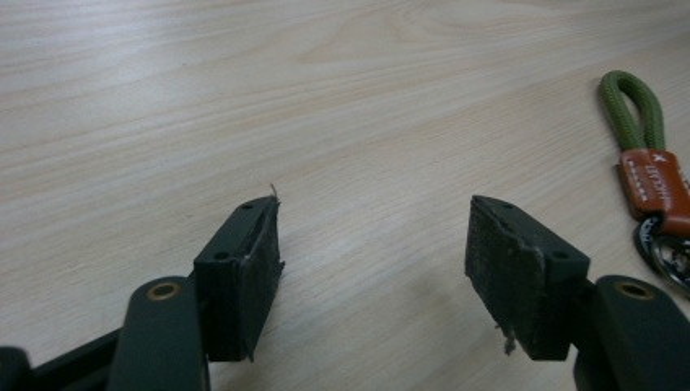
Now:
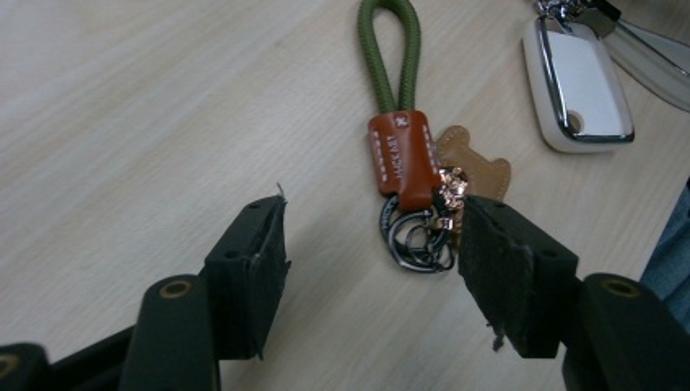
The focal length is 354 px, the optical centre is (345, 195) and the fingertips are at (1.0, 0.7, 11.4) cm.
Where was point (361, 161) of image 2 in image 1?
[609, 184]
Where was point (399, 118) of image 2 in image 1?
[656, 154]
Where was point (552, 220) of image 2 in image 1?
out of view
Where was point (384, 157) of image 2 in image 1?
[642, 181]
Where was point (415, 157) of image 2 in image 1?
[675, 187]
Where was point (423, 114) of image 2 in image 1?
[676, 160]
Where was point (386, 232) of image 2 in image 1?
[647, 246]
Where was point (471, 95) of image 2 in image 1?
out of view
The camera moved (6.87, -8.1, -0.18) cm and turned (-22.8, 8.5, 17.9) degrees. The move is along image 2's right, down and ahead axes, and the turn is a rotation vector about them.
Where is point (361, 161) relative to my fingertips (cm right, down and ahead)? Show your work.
In image 1: (609, 184)
Lens distortion: small
Corrected for the turn = (609, 184) rotated by (22.8, -8.5, -17.9) degrees = (526, -37)
Disparity in y = -37 - 161 = -198 px
Pixels from centre = -37 - 195 = -232 px
Depth = (focal length × move down - pixels from centre × move ahead) / disparity = (354 × (-8.1) - (-232) × (-0.18)) / (-198) = (-2867.4 - 41.76) / (-198) = -2909.16 / (-198) = 14.7 cm
Right of the camera = (x - centre x) × depth / focal length = (361 - 345) × 14.7 / 354 = 0.7 cm
Down from the camera = (y - centre y) × depth / focal length = (161 - 195) × 14.7 / 354 = -1.4 cm
Offset = (right, down, depth) - fingertips = (0.7, -1.4, 14.7) - (1.0, 0.7, 11.4) = (-0.3, -2.1, 3.3) cm
Is that point where the fingertips would close? no
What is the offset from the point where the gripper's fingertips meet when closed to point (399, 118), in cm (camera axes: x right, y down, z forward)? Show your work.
In image 1: (656, 154)
Lens distortion: small
Corrected for the turn = (656, 154) rotated by (22.8, -8.5, -17.9) degrees = (569, -87)
Disparity in y = -87 - 118 = -205 px
Pixels from centre = -87 - 195 = -282 px
Depth = (focal length × move down - pixels from centre × move ahead) / disparity = (354 × (-8.1) - (-282) × (-0.18)) / (-205) = (-2867.4 - 50.76) / (-205) = -2918.16 / (-205) = 14.2 cm
Right of the camera = (x - centre x) × depth / focal length = (399 - 345) × 14.2 / 354 = 2.2 cm
Down from the camera = (y - centre y) × depth / focal length = (118 - 195) × 14.2 / 354 = -3.1 cm
Offset = (right, down, depth) - fingertips = (2.2, -3.1, 14.2) - (1.0, 0.7, 11.4) = (1.2, -3.8, 2.8) cm
Is that point where the fingertips would close? no
